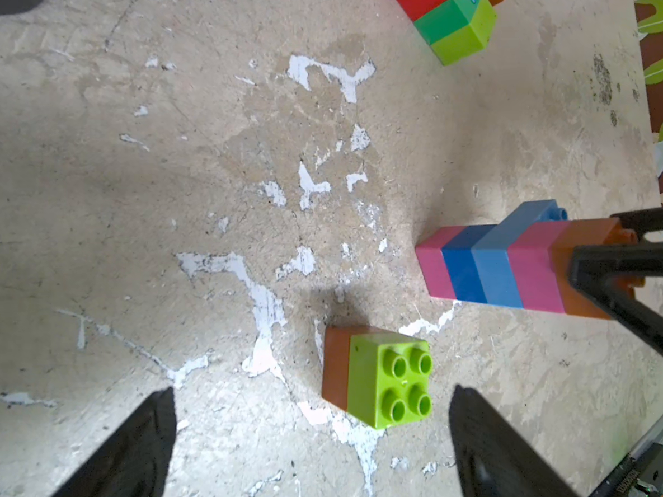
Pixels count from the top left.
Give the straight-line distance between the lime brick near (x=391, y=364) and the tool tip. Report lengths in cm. ~6.9 cm
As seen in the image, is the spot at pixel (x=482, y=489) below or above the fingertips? below
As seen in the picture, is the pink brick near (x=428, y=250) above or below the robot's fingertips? above
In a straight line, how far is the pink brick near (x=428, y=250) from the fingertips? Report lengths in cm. ~14.7 cm
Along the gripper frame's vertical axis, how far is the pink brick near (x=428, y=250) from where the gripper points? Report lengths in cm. down 3.9 cm
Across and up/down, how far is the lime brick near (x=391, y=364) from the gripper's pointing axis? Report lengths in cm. right 3.0 cm, down 4.0 cm
